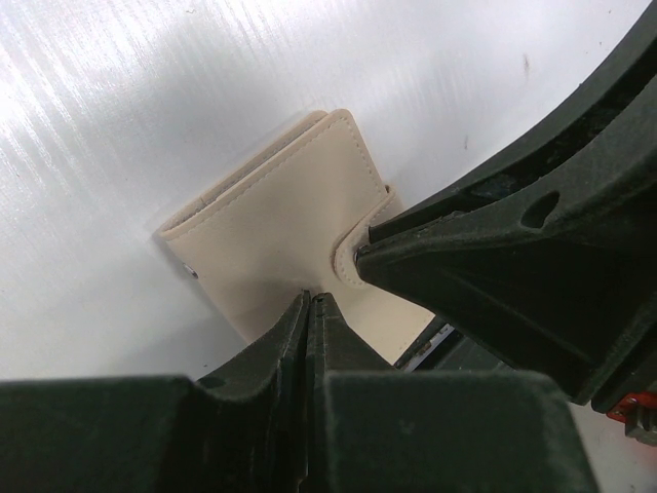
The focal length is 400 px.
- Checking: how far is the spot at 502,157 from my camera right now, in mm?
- 114 millimetres
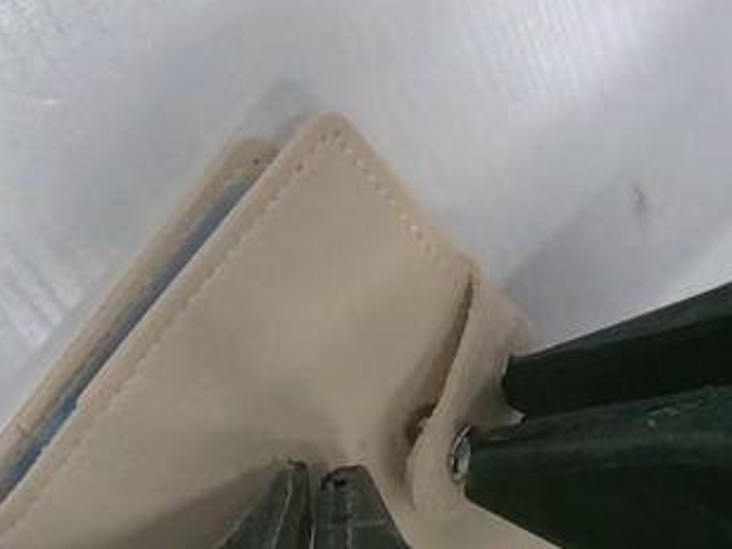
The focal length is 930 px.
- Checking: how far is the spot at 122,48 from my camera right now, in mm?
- 136 millimetres
